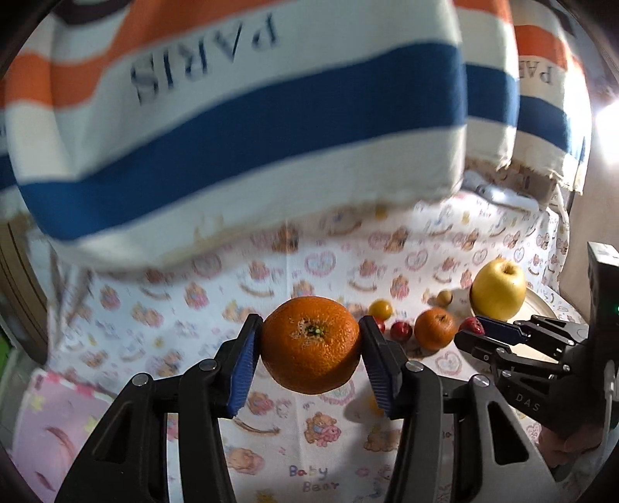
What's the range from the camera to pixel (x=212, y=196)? 16.5 centimetres
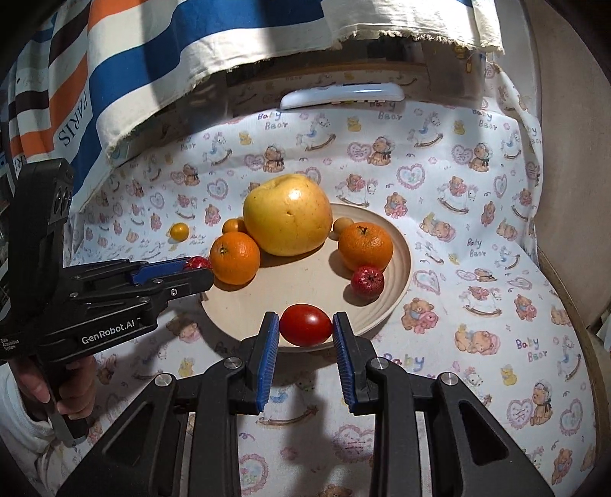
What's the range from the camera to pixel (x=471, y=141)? 20.4 centimetres
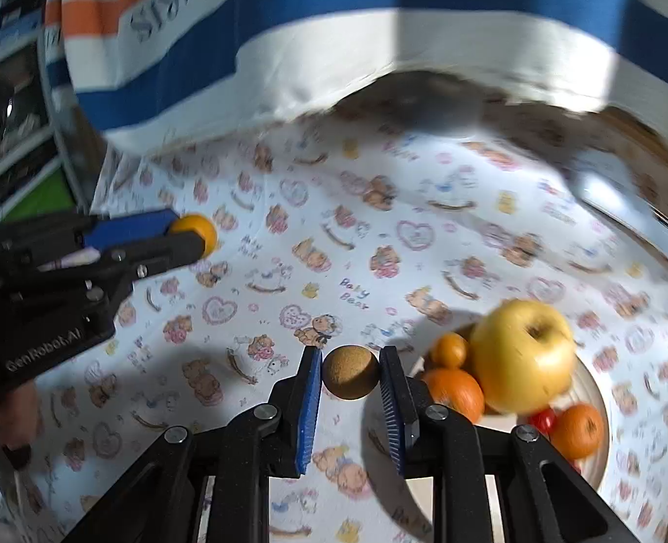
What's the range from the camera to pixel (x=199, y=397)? 20.8 centimetres
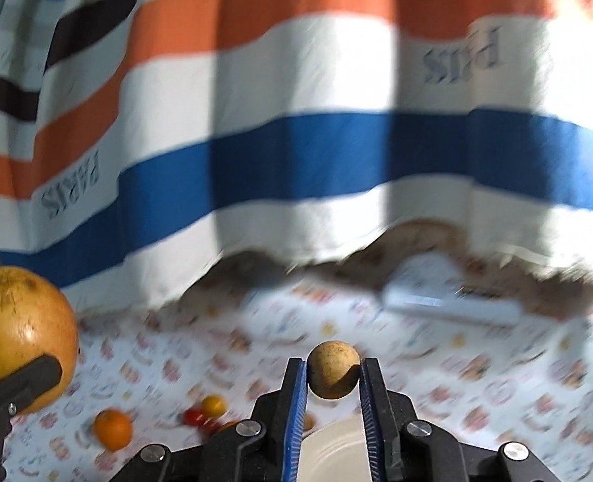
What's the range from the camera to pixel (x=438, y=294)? 27.3 centimetres
